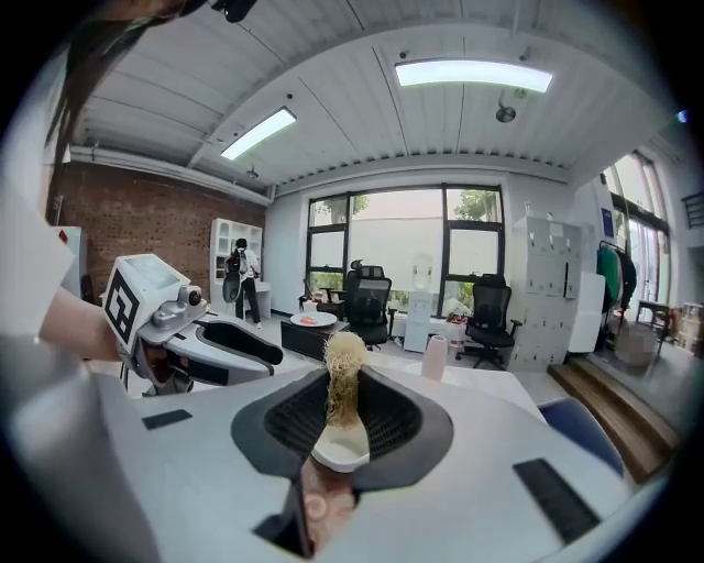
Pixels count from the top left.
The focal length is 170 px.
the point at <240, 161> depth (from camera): 2.05 m.
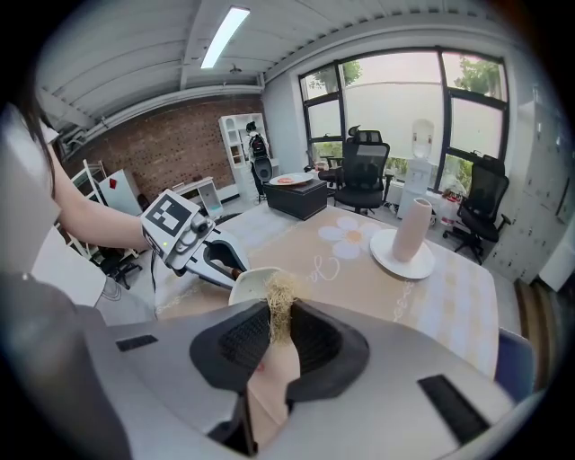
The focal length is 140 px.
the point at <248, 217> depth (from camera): 0.50 m.
